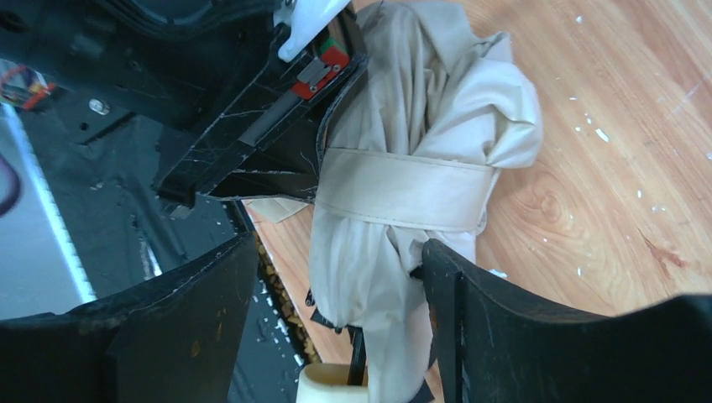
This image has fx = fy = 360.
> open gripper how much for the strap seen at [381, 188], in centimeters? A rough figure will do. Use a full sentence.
The strap seen at [381, 188] is approximately 3 cm in width.
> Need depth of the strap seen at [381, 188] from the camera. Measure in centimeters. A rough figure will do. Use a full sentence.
Relative to the camera, the strap seen at [381, 188] sits at a depth of 15 cm.
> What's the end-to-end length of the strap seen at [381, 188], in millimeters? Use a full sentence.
At full length, the strap seen at [381, 188] measures close to 75 mm.
